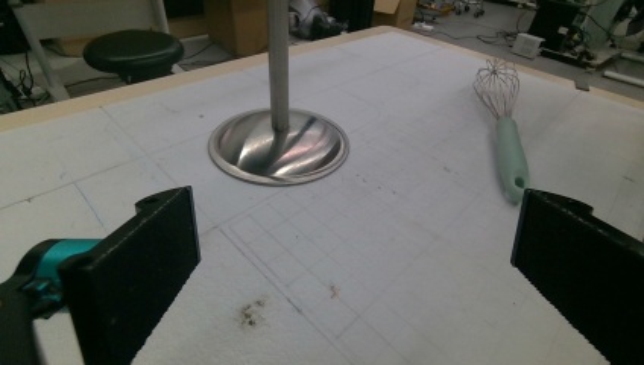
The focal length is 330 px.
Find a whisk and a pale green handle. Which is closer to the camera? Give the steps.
Whisk: pixel (497, 76), depth ≈ 55.3 cm
Pale green handle: pixel (511, 155), depth ≈ 32.9 cm
Compare the depths: 32.9 < 55.3
Closer to the camera: pale green handle
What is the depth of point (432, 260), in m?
0.245
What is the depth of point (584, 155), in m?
0.380
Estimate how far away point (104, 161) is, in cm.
30.2
